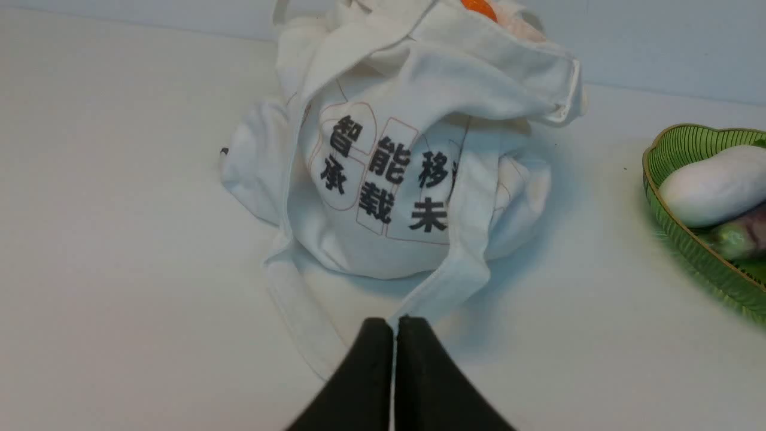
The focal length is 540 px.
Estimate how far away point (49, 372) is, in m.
0.25
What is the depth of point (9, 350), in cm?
25.1
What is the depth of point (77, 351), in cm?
25.7
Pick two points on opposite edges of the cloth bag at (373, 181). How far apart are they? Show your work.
Real size ≈ 19.0 cm
Edges: (240, 126), (522, 243)
Size in pixels = √((522 - 240)² + (243 - 126)²) = 305 px
